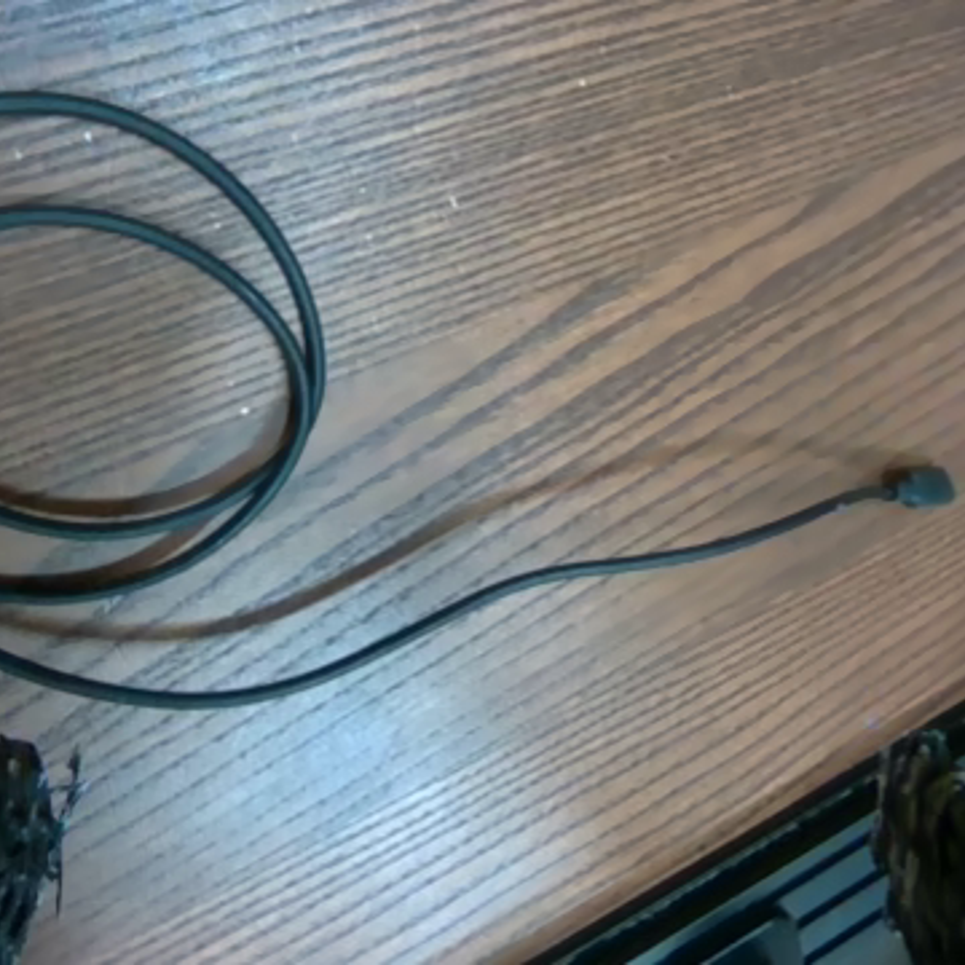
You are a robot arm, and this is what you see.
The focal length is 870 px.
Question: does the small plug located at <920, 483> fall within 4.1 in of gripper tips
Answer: No

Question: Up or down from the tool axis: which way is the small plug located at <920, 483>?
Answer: Down

